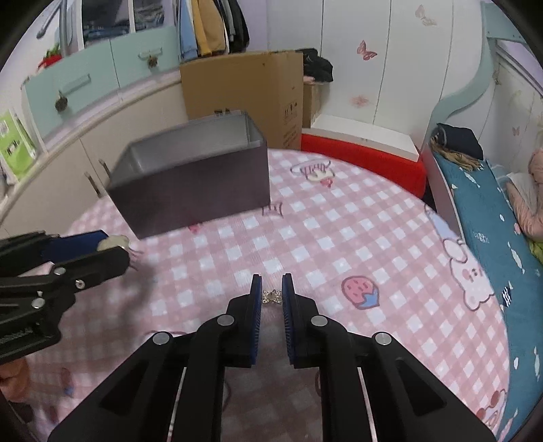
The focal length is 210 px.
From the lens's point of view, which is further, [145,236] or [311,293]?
[145,236]

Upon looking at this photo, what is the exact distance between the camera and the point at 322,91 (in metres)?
1.142

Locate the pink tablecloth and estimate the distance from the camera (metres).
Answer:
[356, 238], 0.176 metres

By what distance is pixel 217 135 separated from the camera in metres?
0.223

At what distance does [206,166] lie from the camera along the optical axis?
0.152 metres

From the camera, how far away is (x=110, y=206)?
0.222 m

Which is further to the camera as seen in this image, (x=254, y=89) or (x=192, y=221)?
(x=254, y=89)

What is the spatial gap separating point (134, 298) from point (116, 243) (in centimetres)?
5.2

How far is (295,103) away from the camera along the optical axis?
2.581 feet

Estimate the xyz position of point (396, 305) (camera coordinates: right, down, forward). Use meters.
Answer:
(0.095, 0.059, 0.132)

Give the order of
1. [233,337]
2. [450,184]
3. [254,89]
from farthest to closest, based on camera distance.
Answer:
1. [450,184]
2. [254,89]
3. [233,337]

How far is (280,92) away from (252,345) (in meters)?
0.769

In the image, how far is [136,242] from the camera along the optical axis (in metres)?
0.182

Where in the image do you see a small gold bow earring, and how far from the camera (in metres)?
[272, 296], 0.142 metres

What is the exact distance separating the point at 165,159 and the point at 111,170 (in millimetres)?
587

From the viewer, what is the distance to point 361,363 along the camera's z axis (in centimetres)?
6.5

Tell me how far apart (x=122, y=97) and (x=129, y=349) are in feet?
3.012

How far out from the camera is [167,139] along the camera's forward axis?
203 millimetres

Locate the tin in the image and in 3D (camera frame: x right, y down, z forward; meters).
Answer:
(204,190), at (-0.057, -0.031, 0.167)

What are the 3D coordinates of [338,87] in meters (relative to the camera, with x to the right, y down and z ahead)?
(0.421, -0.902, 1.082)
